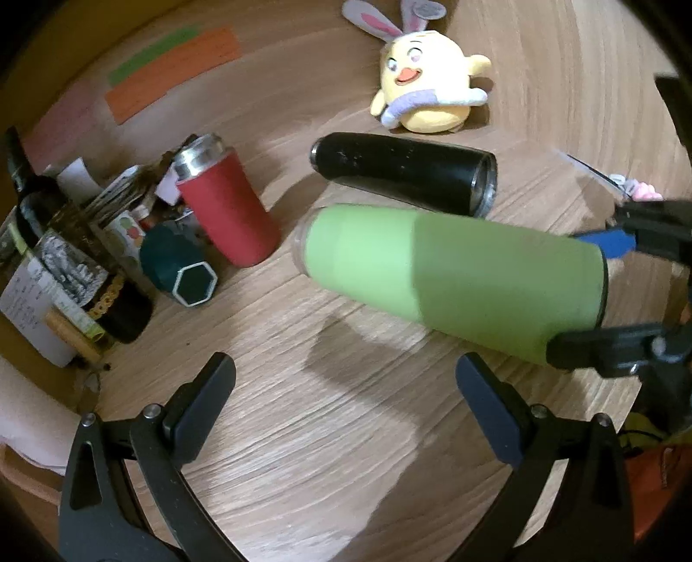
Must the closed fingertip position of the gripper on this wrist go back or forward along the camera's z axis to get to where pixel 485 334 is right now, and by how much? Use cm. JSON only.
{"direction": "back", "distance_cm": 2.5}

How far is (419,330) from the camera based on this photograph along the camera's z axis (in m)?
0.159

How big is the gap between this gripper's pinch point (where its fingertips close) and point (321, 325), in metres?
0.054

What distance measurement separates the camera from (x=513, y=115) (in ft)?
0.973

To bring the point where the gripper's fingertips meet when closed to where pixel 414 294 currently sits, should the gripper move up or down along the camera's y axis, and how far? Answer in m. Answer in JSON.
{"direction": "up", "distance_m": 0.028}

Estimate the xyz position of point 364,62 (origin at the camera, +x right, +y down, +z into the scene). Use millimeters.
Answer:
(32, -380, 348)

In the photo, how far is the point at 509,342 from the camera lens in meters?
0.098

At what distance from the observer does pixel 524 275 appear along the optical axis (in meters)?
0.091

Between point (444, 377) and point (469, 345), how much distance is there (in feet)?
0.084

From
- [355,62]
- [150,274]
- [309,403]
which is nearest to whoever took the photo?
[309,403]

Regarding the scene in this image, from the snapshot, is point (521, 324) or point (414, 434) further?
point (414, 434)

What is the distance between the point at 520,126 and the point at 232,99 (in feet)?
1.455

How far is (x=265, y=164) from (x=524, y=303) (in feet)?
1.345

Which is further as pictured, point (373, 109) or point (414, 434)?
point (373, 109)

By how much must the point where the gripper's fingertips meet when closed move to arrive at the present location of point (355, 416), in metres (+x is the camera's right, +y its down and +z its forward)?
(0.005, 0.041, 0.003)

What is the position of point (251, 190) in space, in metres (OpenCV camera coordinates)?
(-0.086, -0.080, 0.219)

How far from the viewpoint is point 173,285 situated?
0.198 m

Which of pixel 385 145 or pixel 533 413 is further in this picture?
pixel 385 145

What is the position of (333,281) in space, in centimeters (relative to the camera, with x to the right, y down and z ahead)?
(-0.8, 0.1, 16.0)

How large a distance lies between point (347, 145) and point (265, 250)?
136mm

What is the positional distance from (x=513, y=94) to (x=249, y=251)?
0.431 meters

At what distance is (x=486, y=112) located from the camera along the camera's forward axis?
34.0 centimetres

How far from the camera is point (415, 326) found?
6.38 inches

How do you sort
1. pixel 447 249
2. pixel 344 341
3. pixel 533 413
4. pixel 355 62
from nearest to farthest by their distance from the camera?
pixel 533 413, pixel 447 249, pixel 344 341, pixel 355 62

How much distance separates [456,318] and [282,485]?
0.130 m

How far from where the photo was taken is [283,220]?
29.4 centimetres

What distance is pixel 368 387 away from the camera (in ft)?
0.471
